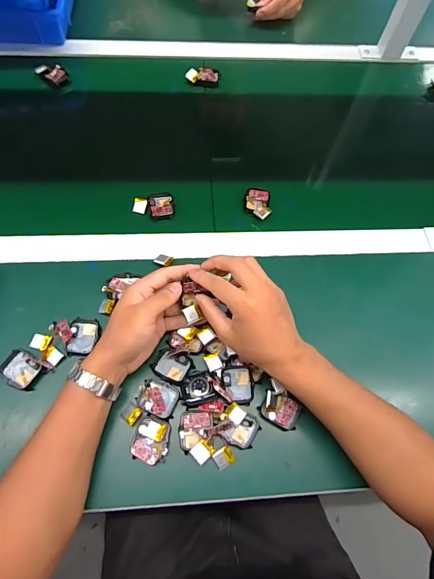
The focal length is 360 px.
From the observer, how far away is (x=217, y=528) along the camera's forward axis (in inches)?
20.92

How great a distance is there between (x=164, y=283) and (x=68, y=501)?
234mm

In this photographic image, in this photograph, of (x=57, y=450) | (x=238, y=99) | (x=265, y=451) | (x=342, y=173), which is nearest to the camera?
(x=57, y=450)

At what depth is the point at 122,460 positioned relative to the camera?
39.2 cm

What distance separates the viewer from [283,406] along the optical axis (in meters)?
0.416

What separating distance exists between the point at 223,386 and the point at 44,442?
0.194 meters

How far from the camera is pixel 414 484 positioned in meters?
0.342

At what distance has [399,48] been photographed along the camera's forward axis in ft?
2.218

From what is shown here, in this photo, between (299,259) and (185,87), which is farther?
(185,87)

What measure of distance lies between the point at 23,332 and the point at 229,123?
95.7 cm

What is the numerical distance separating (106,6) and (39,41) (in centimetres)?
16.9

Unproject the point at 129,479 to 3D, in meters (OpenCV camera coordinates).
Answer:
(-0.094, 0.204, 0.388)

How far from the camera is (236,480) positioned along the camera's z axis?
396 millimetres

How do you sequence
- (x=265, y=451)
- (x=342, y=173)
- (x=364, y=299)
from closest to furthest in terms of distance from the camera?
(x=265, y=451) < (x=364, y=299) < (x=342, y=173)

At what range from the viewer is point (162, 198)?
53.8cm

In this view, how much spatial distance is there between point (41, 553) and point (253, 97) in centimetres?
101.9

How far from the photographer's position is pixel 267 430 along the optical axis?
16.45 inches

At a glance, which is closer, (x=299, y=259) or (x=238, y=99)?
(x=299, y=259)

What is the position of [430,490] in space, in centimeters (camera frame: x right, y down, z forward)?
(19.8, 18.6, 33.5)

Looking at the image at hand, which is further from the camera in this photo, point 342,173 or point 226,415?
point 342,173

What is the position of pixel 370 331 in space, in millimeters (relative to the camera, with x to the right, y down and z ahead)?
(207, 57, 486)

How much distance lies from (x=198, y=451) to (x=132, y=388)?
0.338 ft

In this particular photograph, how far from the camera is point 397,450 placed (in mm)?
352
